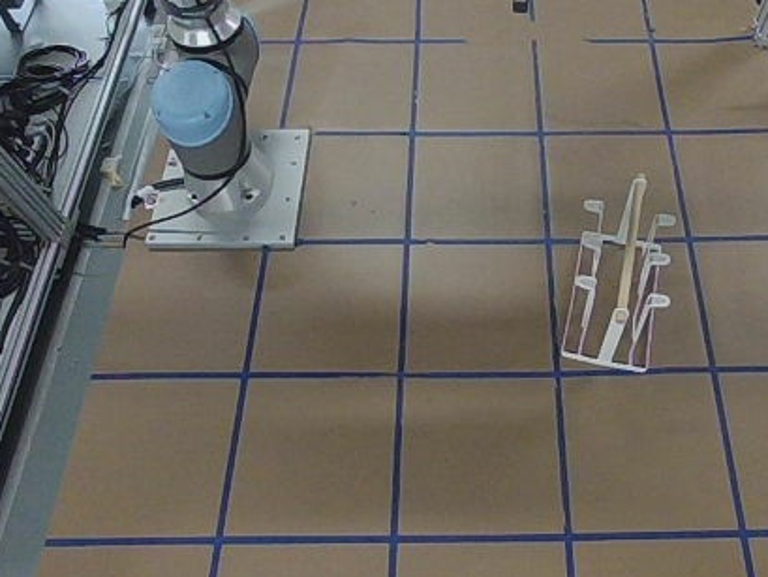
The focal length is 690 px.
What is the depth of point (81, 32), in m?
2.402
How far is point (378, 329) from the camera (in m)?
1.100
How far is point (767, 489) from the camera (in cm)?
97.3
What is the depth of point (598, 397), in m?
1.043
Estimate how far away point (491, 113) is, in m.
1.322
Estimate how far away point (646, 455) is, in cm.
100.0
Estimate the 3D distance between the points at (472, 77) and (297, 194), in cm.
42.4
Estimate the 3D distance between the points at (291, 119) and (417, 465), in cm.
70.4
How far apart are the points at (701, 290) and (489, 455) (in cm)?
44.3
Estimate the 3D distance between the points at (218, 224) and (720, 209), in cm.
87.0
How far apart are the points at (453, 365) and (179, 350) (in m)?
0.433
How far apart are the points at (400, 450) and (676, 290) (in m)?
0.510
